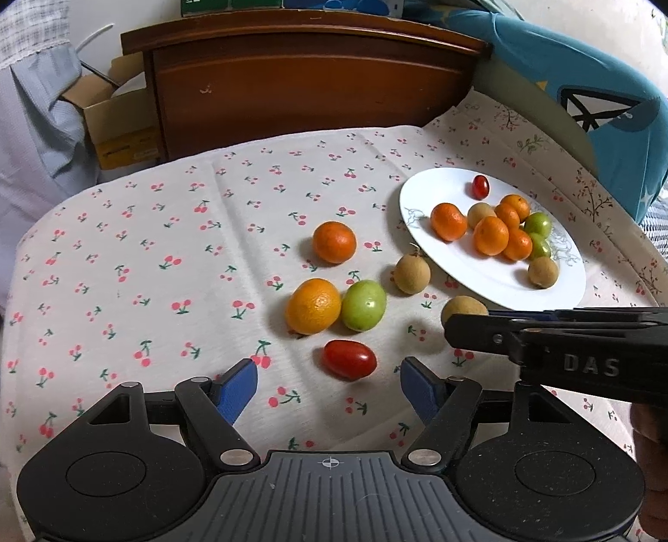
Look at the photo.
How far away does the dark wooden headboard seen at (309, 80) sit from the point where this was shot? 35.9 cm
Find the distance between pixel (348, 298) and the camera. 19.4 cm
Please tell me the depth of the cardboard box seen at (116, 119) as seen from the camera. 39.1 cm
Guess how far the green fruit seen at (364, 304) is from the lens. 19.3 cm
